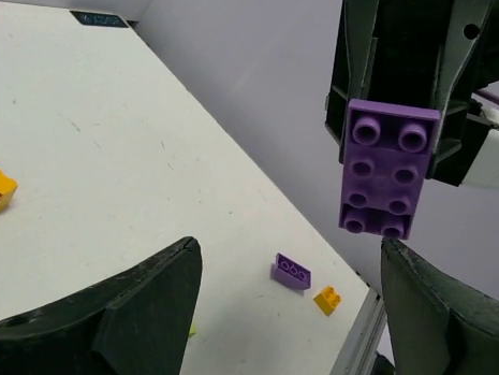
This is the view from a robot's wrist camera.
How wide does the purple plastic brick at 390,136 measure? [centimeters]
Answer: 3.1 centimeters
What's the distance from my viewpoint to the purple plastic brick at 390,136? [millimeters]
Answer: 151 millimeters
